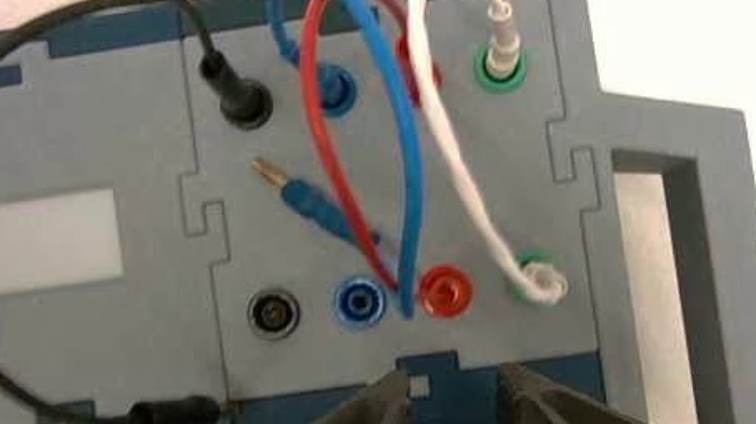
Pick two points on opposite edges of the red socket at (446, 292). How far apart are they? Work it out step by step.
Actual size: about 1.4 cm
Edge pixels: (446, 265), (446, 318)
Apparent size = 318 - 265 = 53 px
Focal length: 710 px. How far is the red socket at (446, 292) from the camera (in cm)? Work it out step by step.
Depth = focal length * actual size / apparent size = 710 * 1.4 / 53 = 18.8 cm
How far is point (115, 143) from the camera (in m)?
0.19
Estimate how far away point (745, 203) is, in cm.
18.3
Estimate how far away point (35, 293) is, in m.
0.19
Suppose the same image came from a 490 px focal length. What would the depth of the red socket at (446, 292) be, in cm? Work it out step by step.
Depth = focal length * actual size / apparent size = 490 * 1.4 / 53 = 12.9 cm
